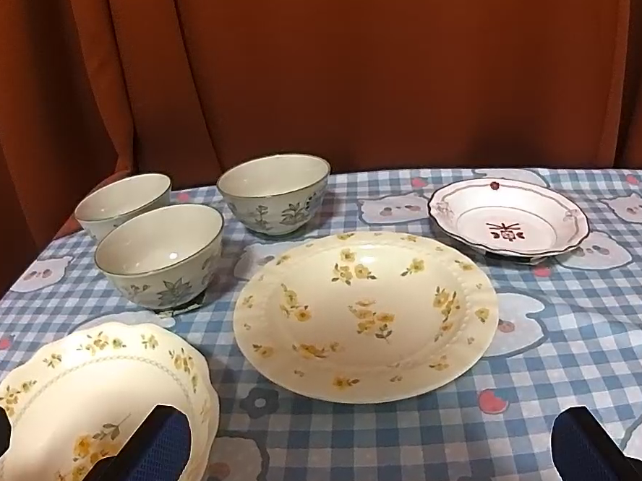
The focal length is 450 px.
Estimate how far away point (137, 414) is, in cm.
28.4
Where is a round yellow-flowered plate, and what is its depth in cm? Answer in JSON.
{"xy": [379, 315], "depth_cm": 36.7}
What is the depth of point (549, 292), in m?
0.396
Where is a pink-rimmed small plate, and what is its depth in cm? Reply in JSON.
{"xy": [527, 222], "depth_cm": 48.7}
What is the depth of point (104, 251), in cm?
35.9
